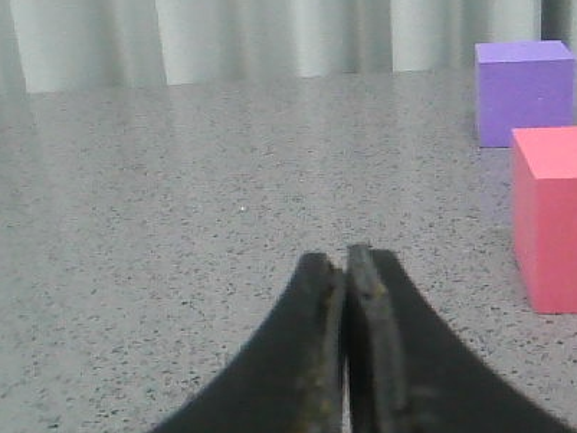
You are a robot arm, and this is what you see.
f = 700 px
| camera-to-point <419, 19> distance | 66.6 cm |
| direct distance point <130, 298>–point <407, 226> | 14.4 cm |
| depth of point <206, 278> | 34.8 cm |
| 3D dist point <298, 415> to point <75, 180> | 44.3 cm |
| farther from camera (point <130, 298> vs point <75, 180>) | point <75, 180> |
| sensor-to-point <298, 415> distance | 7.1 cm |
| point <407, 226> or point <3, 20> farther away | point <3, 20> |
